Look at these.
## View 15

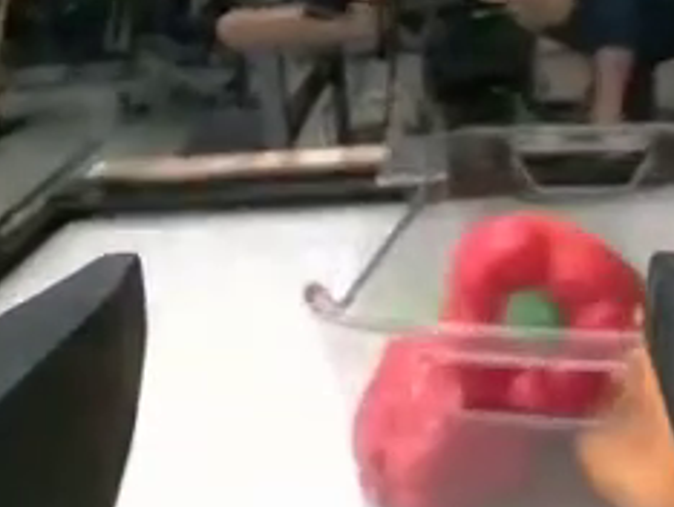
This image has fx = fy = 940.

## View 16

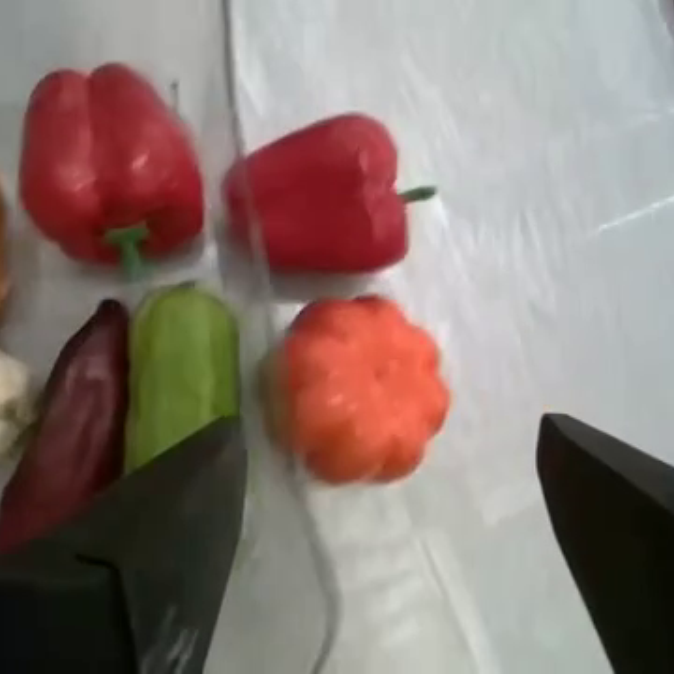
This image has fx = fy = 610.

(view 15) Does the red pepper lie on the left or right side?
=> right
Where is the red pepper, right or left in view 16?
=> left
